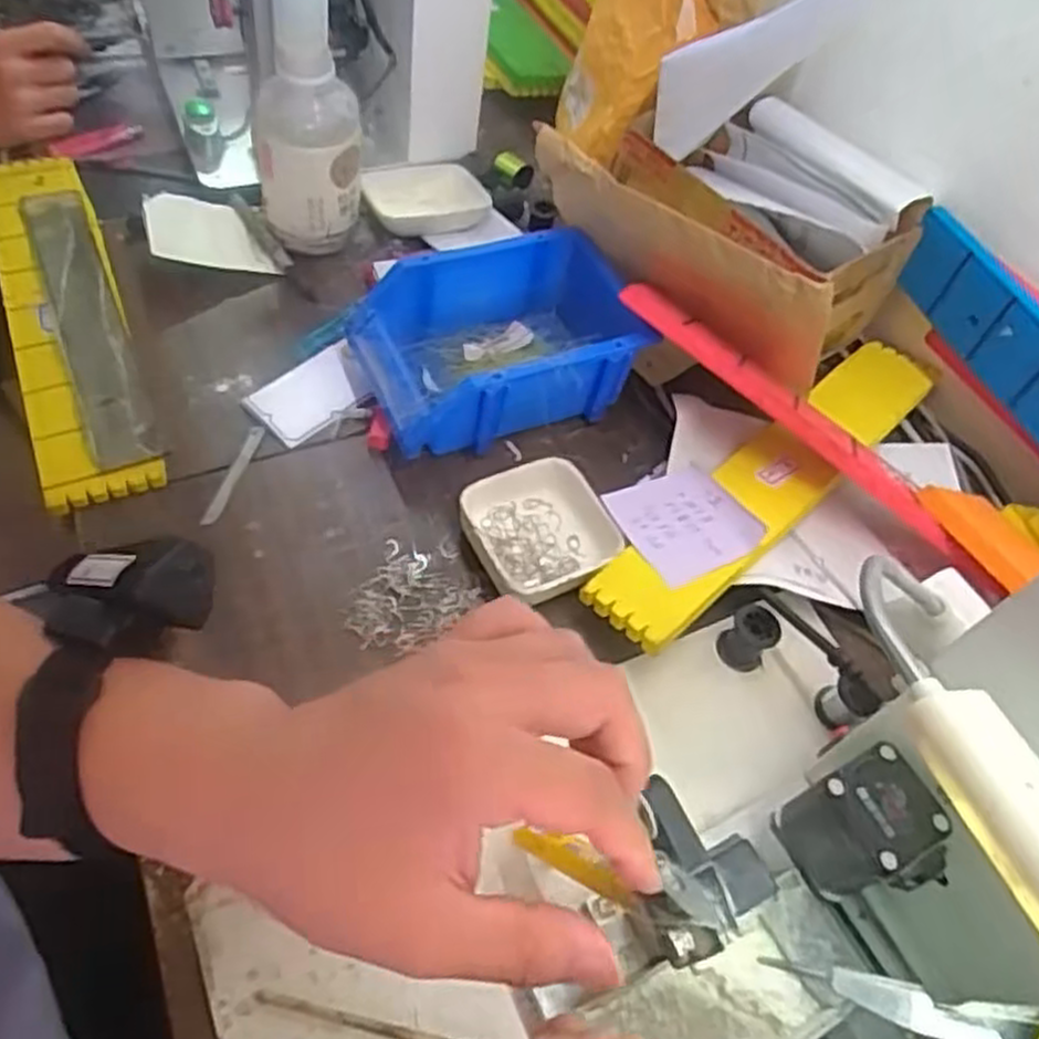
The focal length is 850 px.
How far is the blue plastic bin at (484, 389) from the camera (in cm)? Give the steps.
Edge pixels: (371, 396), (641, 321)
Real size ≈ 19.2 cm
Size in the image = √((641 − 371)² + (396 − 321)²) = 280 px
Depth = focal length × real size / size in the image = 850 × 19.2 / 280 = 58.3 cm
